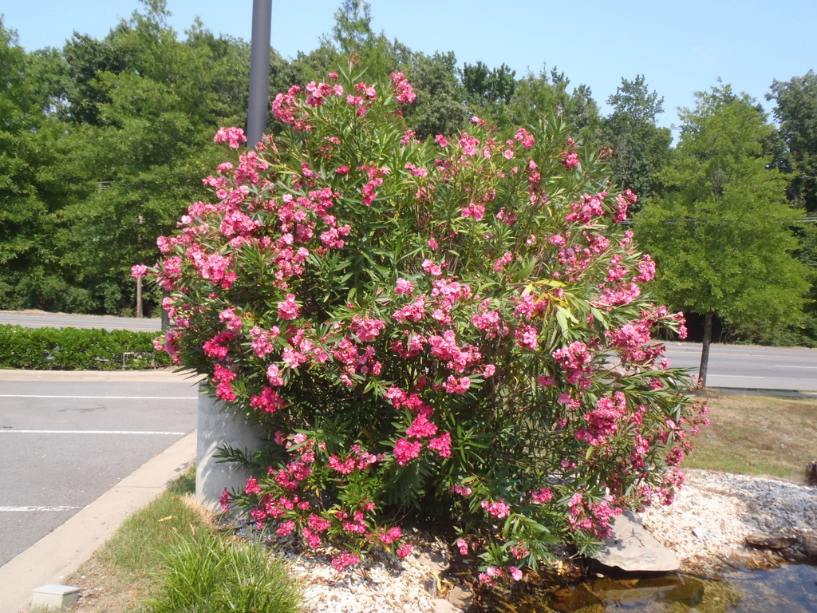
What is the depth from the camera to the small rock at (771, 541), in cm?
440.0
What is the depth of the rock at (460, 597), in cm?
345.0
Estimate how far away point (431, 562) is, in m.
3.54
